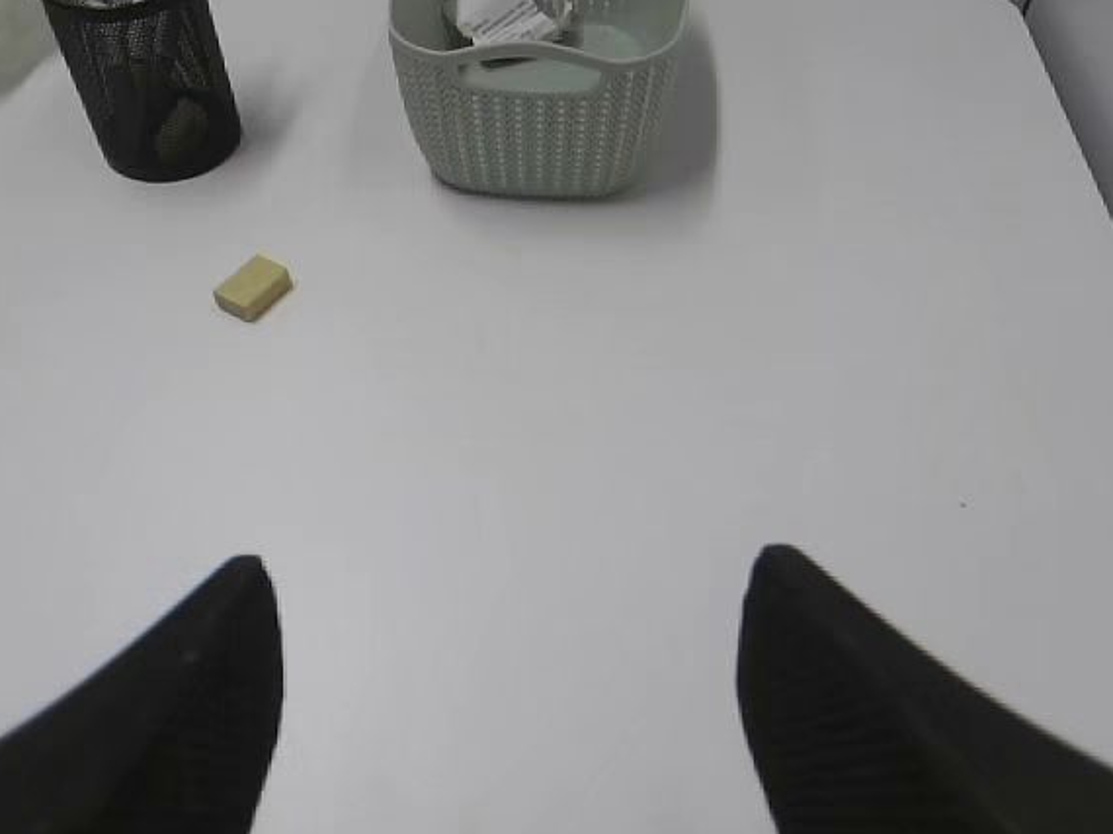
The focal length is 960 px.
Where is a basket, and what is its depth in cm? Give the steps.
Position in the image: (563, 122)
Edge pixels: (403, 95), (666, 95)
Size in the image = 666 - 403 = 263 px
Physical size ≈ 13.2 cm
Depth = focal length × physical size / size in the image = 960 × 13.2 / 263 = 48.2 cm
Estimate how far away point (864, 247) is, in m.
0.495
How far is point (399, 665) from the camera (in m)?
0.360
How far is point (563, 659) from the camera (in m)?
0.360
